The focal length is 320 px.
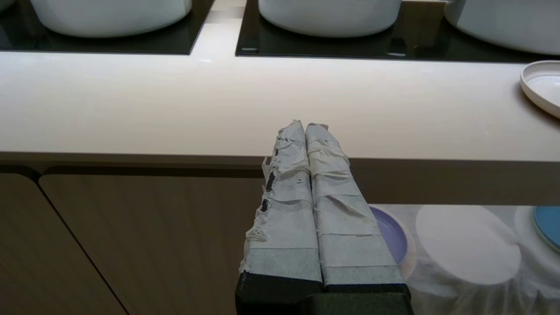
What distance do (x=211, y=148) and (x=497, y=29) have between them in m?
0.60

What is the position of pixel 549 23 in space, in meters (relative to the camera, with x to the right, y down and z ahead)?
(0.479, -0.239, 0.570)

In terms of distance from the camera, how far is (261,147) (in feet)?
1.33

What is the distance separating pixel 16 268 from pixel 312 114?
582 mm

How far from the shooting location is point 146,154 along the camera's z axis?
391mm

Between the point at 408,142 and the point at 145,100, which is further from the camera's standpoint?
the point at 145,100

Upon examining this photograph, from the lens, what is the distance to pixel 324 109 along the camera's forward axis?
0.47 meters

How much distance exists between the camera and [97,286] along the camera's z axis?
0.61m

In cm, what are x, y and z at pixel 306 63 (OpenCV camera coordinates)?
(4.7, -16.5, 57.0)

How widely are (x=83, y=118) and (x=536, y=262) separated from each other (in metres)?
0.98

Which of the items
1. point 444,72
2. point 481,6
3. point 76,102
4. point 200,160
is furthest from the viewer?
point 481,6

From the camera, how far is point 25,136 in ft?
1.35

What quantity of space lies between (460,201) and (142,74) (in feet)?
1.73

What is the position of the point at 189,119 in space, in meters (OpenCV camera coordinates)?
(-0.125, -0.052, 0.442)

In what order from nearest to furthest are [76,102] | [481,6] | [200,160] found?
1. [200,160]
2. [76,102]
3. [481,6]

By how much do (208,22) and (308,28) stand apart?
0.22m

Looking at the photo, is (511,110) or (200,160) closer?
(200,160)

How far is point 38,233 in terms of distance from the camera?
488 mm

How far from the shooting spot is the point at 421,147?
1.361 ft

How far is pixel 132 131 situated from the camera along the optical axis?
1.383 feet

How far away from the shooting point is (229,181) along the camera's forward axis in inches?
16.22

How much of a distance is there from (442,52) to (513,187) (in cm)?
30.3

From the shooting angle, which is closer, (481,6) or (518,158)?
(518,158)
